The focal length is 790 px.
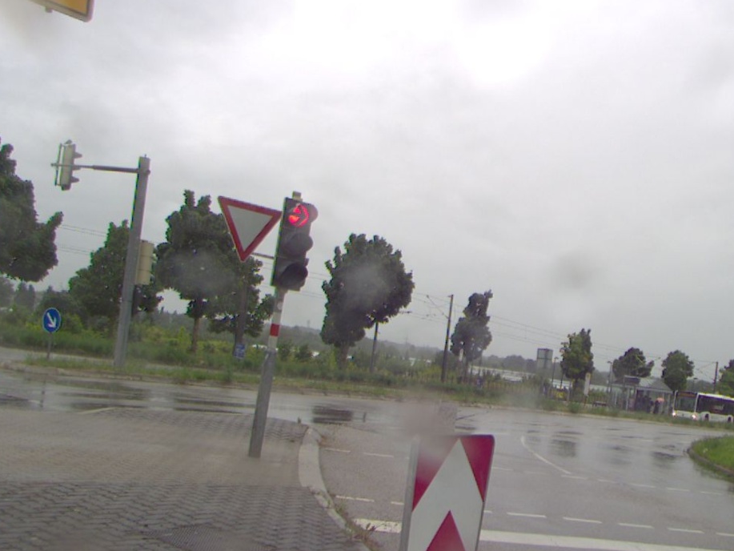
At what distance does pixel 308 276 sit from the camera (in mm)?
10377

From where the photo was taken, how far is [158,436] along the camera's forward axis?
11218 mm

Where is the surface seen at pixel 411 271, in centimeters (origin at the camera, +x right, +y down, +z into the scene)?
(296, -17, 5148)

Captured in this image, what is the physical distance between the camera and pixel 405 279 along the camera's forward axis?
51.4 m

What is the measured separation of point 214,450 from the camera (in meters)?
10.5

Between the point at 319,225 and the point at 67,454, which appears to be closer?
the point at 67,454

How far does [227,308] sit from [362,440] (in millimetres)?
49404

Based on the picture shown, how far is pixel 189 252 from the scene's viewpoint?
4515 centimetres

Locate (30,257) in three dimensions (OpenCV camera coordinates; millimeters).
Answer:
(-15810, -638, 41037)

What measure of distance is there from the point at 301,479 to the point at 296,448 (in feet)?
9.02

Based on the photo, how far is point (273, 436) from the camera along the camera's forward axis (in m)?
12.7

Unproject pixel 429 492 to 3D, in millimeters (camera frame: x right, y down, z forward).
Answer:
(764, 2570, 9564)

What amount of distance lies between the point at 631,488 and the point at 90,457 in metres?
8.40

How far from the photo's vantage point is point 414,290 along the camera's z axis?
169 ft

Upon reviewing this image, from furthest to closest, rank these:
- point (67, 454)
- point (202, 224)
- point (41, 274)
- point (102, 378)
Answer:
point (202, 224) > point (41, 274) > point (102, 378) > point (67, 454)

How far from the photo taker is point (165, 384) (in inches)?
847

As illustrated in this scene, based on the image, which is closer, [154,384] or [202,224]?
[154,384]

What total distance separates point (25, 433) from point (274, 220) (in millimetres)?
3876

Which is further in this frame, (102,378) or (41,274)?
(41,274)

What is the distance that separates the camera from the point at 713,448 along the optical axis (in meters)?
21.9

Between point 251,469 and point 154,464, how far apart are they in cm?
119

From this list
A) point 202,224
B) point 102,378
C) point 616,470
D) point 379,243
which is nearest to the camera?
point 616,470

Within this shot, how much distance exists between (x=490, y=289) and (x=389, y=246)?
95.6ft
